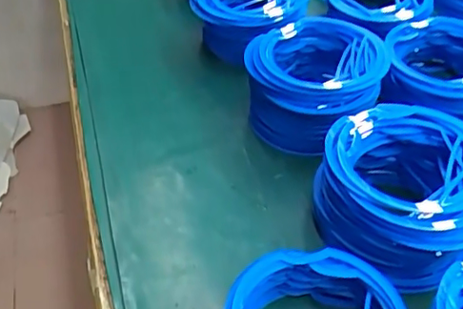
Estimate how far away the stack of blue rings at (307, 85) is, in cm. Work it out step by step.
Edges: (244, 65), (389, 65)
Actual span ≈ 11.8 cm
Span in the image = 389 - 244 = 145 px
Focal length ≈ 570 px
Depth = focal length · actual span / span in the image = 570 · 11.8 / 145 = 46.4 cm
